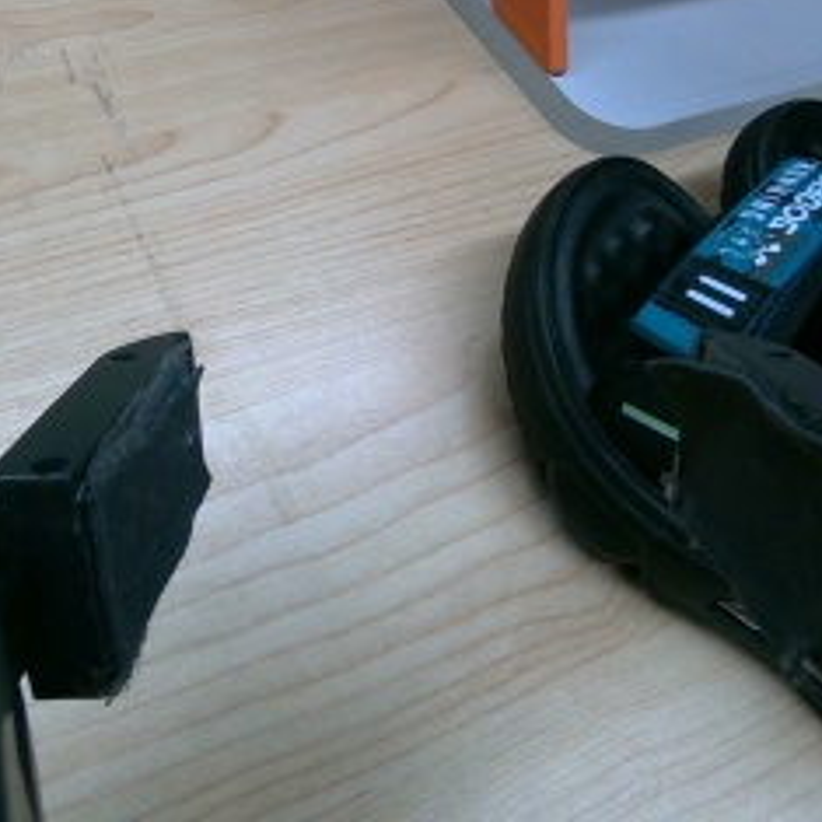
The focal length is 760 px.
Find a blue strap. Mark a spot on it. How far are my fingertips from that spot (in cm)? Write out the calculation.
Where the fingertips would meet: at (425, 369), depth ~ 10.8 cm
Blue strap: at (743, 288), depth ~ 14.5 cm
Forward = object depth - fingertip depth = 14.5 - 10.8 = 3.7 cm
Right of the fingertips ~ 6.3 cm
Down from the fingertips ~ -1.7 cm
Straight-line distance = sqrt(forward**2 + right**2 + down**2) = sqrt(3.7**2 + 6.3**2 + (-1.7)**2) = 7.5 cm
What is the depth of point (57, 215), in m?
0.20
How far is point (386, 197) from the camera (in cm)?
22.4
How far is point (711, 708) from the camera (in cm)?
16.3
